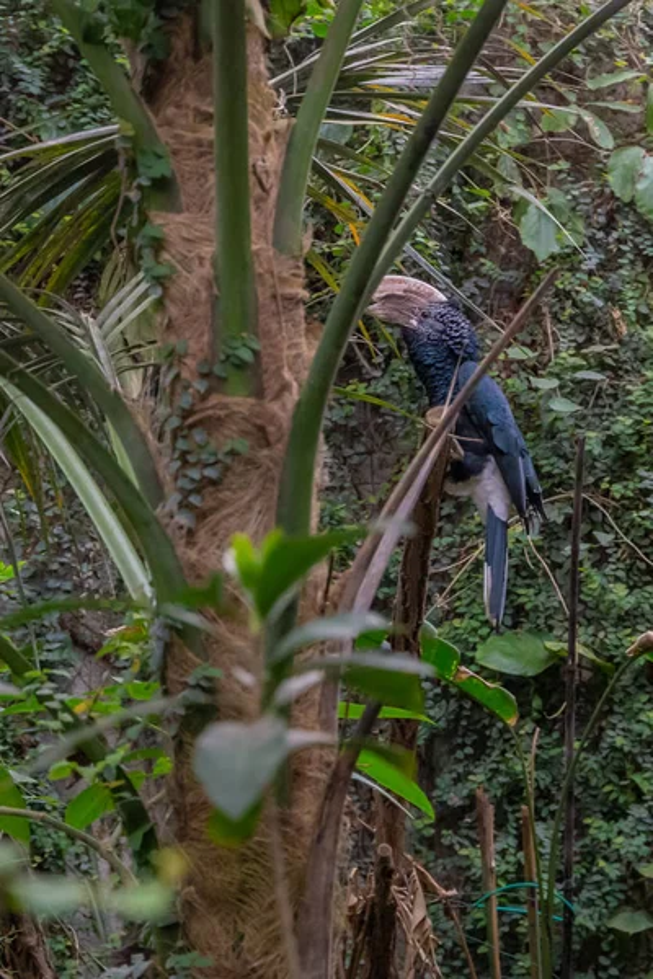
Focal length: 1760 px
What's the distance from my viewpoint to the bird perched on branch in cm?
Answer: 340
